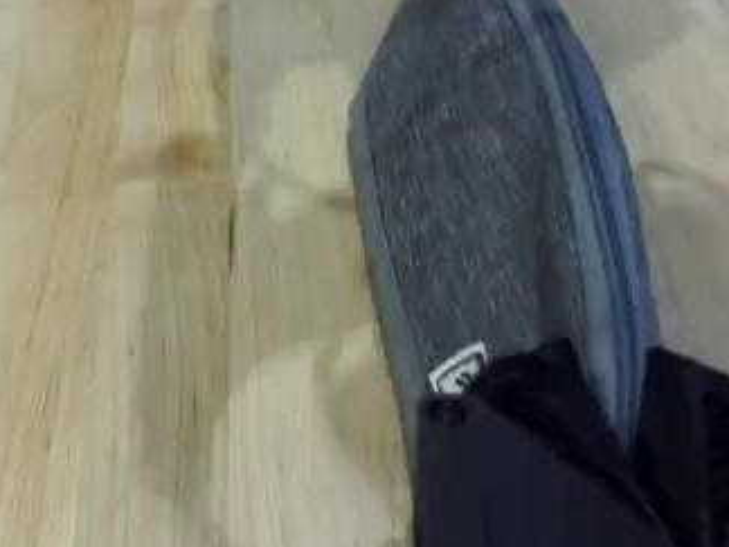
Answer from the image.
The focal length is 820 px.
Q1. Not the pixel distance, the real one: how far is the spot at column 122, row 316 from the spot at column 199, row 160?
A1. 7.6 centimeters

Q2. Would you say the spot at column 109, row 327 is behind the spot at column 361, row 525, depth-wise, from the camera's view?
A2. Yes

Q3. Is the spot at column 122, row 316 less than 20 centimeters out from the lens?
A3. No

